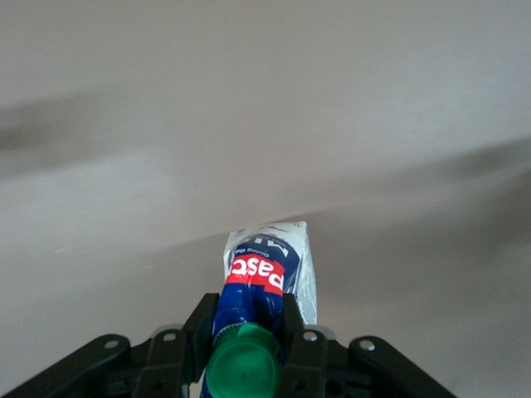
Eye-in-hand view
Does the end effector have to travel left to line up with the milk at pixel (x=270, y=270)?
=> No.
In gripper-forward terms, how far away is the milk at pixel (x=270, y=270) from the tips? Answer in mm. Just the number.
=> 8
